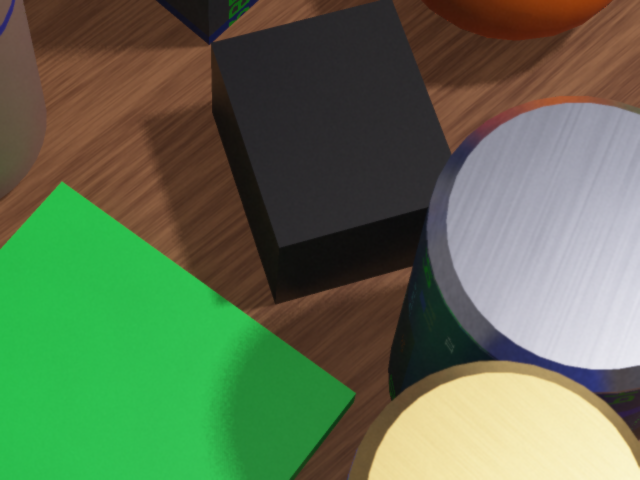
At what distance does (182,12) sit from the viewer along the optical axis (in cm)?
51.4

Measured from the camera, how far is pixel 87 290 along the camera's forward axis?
475 millimetres

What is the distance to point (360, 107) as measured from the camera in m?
0.46

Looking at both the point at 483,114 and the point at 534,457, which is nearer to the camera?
the point at 534,457

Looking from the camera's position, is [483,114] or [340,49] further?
[483,114]

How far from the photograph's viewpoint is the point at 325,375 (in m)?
0.47

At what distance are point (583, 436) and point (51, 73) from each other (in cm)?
23.4

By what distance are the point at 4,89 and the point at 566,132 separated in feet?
0.50

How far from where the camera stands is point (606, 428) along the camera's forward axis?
347mm

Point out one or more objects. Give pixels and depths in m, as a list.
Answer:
- block [329,145]: 0.459 m

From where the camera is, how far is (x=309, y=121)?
0.46m

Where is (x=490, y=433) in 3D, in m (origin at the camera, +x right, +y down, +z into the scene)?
(0.035, 0.040, 0.346)

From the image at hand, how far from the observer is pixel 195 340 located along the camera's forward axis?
1.545 ft

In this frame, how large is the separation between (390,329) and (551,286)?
0.12 meters

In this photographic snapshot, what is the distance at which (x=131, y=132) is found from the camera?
50.5 cm

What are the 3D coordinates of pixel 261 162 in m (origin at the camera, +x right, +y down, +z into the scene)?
(-0.016, -0.021, 0.456)

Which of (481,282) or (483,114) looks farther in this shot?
(483,114)

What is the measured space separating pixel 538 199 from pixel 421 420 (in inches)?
2.56
